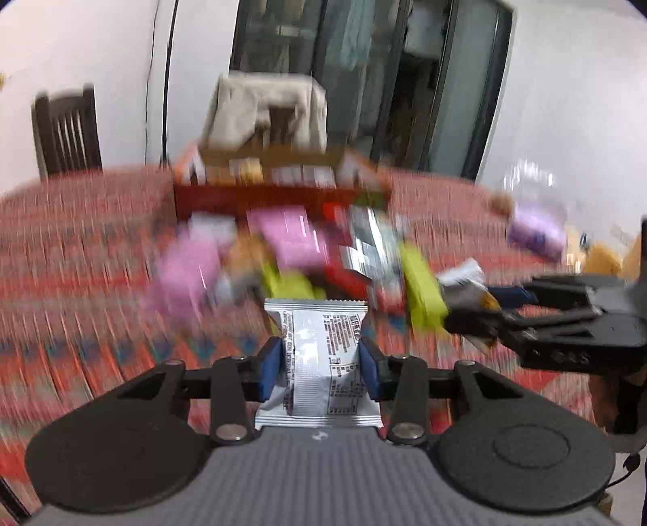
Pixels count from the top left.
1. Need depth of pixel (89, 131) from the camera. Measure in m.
0.777 m
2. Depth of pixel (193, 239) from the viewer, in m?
0.284 m
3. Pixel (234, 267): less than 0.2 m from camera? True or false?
False
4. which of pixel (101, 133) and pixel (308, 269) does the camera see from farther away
Pixel (101, 133)
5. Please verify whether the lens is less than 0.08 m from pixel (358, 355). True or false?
False
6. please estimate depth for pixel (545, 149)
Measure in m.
1.929 m
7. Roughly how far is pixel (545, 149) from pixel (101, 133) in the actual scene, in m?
3.073 m
